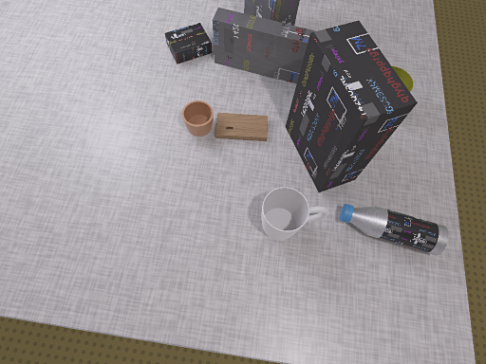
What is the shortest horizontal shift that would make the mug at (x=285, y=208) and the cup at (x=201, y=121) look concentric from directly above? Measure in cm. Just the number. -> 25
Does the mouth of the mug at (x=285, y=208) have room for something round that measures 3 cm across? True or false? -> true
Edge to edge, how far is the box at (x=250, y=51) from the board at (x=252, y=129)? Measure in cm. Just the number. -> 10
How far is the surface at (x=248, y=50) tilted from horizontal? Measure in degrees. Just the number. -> 90
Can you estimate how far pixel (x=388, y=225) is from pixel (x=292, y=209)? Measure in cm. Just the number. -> 15
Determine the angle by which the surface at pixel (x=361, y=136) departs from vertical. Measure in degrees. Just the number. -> 0
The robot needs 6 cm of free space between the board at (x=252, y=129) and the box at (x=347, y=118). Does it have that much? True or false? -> false
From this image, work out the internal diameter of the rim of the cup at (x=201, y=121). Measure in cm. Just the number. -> 5
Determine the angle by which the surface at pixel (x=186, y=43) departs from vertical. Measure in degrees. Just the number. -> 89
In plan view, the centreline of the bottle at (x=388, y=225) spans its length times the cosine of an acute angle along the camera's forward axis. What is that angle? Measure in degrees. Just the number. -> 78
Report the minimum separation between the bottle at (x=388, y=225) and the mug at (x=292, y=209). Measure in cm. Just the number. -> 3
